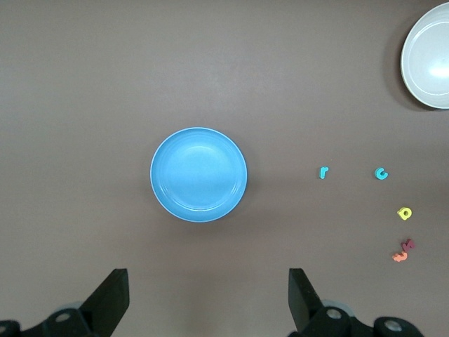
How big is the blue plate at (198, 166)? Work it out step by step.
True size ≈ 19.6 cm
Edge pixels: (150, 174), (246, 174)
Size in the image = 246 - 150 = 96 px
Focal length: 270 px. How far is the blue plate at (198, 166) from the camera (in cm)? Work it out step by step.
Depth = focal length × true size / size in the image = 270 × 19.6 / 96 = 55.1 cm
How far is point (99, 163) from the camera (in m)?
0.572
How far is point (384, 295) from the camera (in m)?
0.633
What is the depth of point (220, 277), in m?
0.619
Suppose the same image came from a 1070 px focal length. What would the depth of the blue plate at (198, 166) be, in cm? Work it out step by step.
Depth = focal length × true size / size in the image = 1070 × 19.6 / 96 = 218.5 cm
